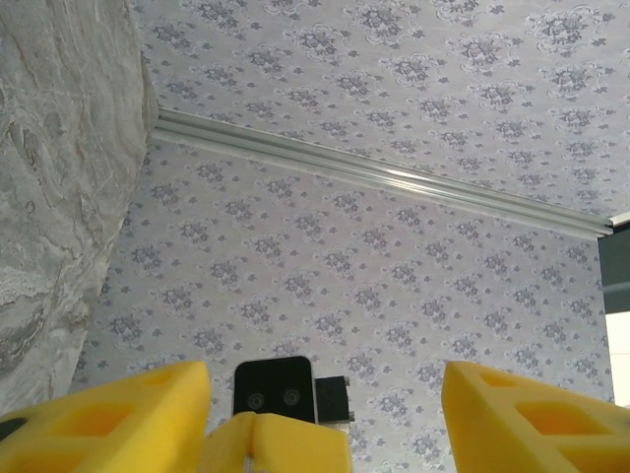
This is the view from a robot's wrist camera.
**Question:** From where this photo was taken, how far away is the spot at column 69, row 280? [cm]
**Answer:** 44.2 centimetres.

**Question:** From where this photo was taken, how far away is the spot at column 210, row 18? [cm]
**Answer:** 48.3 centimetres.

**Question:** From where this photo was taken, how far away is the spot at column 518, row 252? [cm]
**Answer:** 80.2 centimetres.

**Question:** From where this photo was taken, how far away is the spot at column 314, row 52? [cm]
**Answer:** 51.4 centimetres.

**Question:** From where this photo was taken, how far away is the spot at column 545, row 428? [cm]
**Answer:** 7.1 centimetres.

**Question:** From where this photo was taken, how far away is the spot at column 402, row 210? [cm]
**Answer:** 77.0 centimetres.

